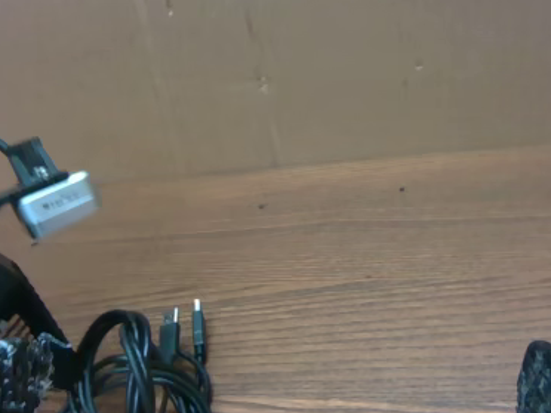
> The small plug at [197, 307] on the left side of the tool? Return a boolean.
true
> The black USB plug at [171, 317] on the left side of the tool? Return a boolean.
true
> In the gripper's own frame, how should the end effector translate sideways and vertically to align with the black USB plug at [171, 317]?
left by 0.090 m, down by 0.170 m
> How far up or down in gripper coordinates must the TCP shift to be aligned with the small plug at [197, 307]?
down by 0.178 m
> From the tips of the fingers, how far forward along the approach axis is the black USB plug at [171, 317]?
~0.219 m
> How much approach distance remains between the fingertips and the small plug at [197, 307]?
~0.241 m
